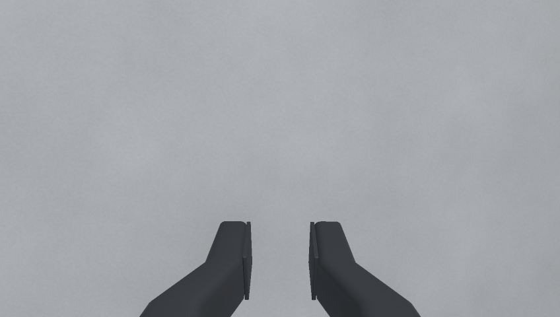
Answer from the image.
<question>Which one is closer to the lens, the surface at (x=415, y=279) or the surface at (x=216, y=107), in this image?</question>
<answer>The surface at (x=216, y=107)</answer>
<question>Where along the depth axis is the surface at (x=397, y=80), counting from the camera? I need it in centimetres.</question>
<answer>14.7 cm</answer>
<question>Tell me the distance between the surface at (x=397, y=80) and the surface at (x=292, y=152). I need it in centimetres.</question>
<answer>4.9 cm</answer>
